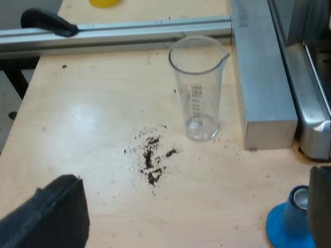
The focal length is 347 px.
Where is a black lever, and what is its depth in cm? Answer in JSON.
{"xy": [48, 22], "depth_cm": 49.8}
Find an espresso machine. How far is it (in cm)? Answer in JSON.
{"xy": [330, 65], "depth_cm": 39.0}
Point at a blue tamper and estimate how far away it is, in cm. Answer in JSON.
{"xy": [289, 222], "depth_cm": 29.3}
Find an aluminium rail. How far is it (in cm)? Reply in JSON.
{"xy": [114, 30], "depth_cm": 50.4}
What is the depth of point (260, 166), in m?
0.38
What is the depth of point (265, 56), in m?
0.41
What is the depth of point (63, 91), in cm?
47.4
